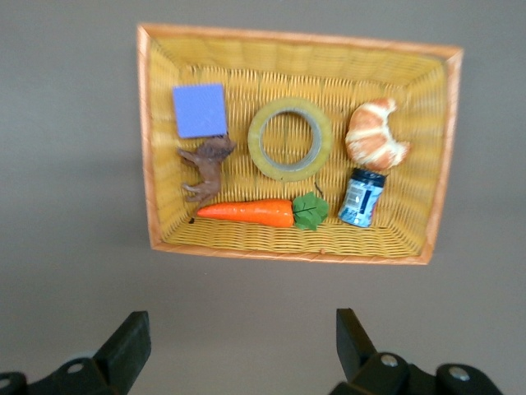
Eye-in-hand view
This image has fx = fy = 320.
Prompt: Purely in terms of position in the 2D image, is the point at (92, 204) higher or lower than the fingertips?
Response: Higher.

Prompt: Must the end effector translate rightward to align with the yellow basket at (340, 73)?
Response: Yes.

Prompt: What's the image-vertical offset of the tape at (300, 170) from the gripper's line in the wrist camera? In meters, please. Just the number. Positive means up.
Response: 0.066

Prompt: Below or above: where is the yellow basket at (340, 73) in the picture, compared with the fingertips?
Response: Above.

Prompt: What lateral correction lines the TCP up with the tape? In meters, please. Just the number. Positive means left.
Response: -0.061

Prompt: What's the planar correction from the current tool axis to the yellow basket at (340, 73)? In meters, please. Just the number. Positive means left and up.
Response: -0.116, 0.197

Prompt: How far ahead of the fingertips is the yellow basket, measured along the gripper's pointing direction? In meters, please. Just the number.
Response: 0.287

